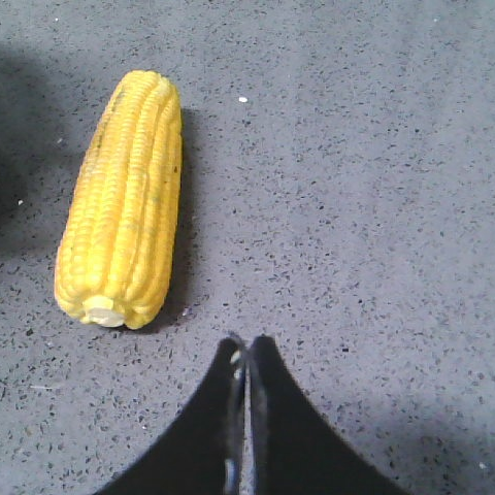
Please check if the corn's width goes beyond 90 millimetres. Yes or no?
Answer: No
